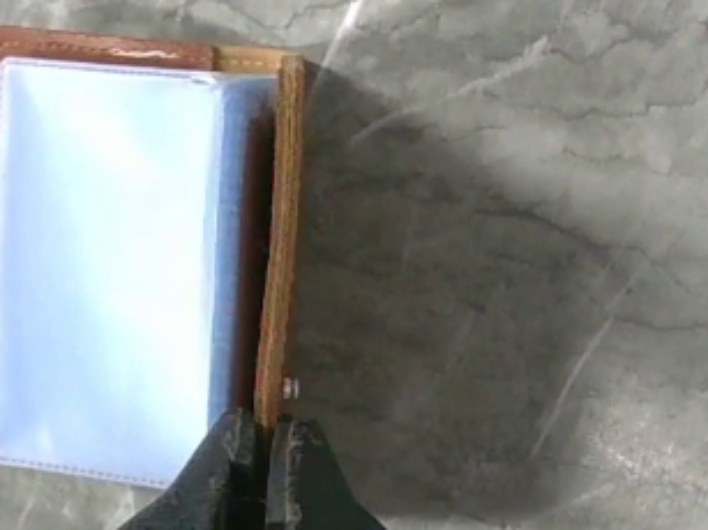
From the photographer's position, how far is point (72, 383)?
174 mm

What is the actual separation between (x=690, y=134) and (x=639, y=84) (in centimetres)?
1.2

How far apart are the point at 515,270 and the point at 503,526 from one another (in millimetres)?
51

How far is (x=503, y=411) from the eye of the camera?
19.3cm

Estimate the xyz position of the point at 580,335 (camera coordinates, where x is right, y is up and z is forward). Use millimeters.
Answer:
(41, -13, 182)

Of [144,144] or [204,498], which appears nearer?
[204,498]

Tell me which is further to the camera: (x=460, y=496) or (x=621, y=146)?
(x=460, y=496)

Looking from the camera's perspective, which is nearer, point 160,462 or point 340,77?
point 160,462

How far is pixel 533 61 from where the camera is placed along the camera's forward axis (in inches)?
7.10

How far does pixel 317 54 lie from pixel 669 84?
72mm

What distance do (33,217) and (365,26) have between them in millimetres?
74

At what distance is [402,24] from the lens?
0.637ft

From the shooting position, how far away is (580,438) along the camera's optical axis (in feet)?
0.61

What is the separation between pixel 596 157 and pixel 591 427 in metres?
0.05

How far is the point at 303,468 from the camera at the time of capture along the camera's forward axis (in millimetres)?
115

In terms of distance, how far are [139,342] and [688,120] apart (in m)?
0.10

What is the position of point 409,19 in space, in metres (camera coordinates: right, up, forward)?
(0.010, 0.046, 0.193)

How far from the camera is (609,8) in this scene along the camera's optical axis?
0.564 ft

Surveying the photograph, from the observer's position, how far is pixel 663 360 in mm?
174

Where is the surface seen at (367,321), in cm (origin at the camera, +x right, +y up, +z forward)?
(0.3, -1.2, 20.7)

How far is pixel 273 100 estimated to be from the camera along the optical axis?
0.567ft

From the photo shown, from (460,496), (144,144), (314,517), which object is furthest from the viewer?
(460,496)

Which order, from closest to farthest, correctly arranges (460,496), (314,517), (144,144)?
(314,517) → (144,144) → (460,496)
